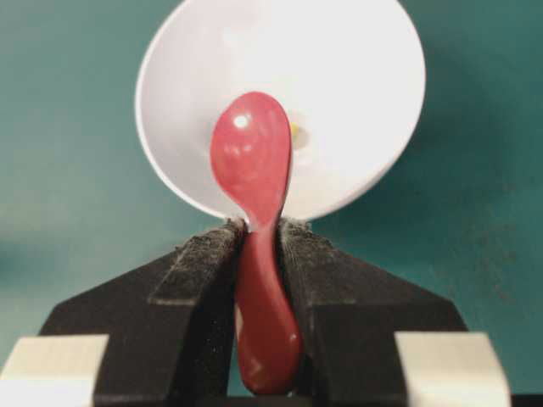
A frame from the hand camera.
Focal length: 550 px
How far from the camera would you say point column 540, row 391 is? (Unit: inches) 11.1 inches.
So how far away from us is point column 185, row 130 in this picture? (Unit: inches) 12.5 inches.
Judge whether point column 296, row 143 lies more than 8 inches away from the camera. Yep.
Give me the range from the camera to the bowl at column 356, row 76. (Unit: inches) 12.8 inches.
